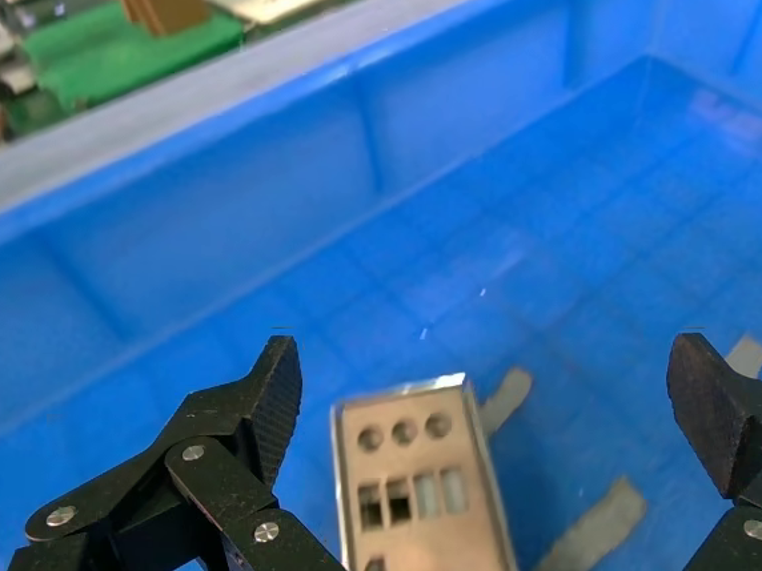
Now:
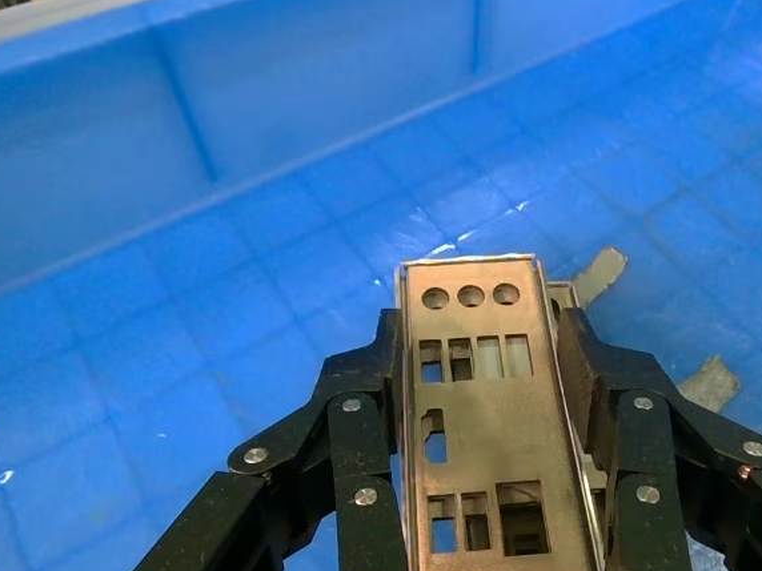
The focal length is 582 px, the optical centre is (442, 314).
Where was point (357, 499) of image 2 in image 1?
on the gripper
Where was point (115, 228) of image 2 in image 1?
[28, 395]
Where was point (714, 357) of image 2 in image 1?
[621, 477]
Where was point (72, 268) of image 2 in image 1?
out of view
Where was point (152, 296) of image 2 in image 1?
[65, 463]
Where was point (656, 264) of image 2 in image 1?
[562, 379]
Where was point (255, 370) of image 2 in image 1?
hidden
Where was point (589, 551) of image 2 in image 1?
out of view
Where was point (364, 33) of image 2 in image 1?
[256, 181]
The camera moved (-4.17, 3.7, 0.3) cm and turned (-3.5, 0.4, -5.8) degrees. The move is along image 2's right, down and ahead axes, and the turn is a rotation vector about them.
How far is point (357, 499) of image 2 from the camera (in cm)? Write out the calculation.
Same point in image 1: it moves with the camera, so can't triangulate
Depth by eye ≈ 9.4 cm
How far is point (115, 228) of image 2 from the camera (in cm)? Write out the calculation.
Same point in image 1: (28, 395)
Lens distortion: small
Without the rotation = (28, 395) rotated by (3.5, -0.4, 5.8) degrees = (19, 317)
Disparity in x = 19 - 115 = -96 px
Pixels from centre = 19 - 442 = -423 px
Depth = (focal length * move right - pixels from centre * move ahead) / disparity = (582 * (-4.17) - (-423) * 0.3) / (-96) = (-2426.94 - (-126.9)) / (-96) = -2300.04 / (-96) = 24.0 cm
